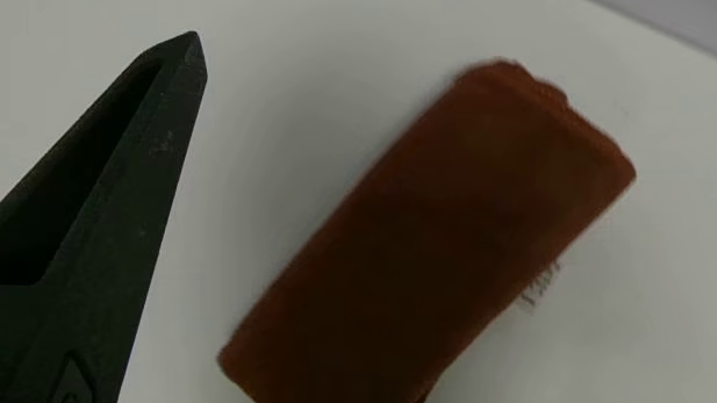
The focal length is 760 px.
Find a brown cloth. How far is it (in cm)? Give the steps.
Location: (478, 198)
Opposite edges: (346, 197), (486, 323)
Apparent size = √((486 − 346)² + (323 − 197)²) = 188 px
True size ≈ 8.8 cm
Depth = focal length × true size ÷ apparent size = 760 × 8.8 ÷ 188 = 35.6 cm
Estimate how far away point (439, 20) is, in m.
0.44
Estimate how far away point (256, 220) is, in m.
0.36
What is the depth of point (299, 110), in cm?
40.2
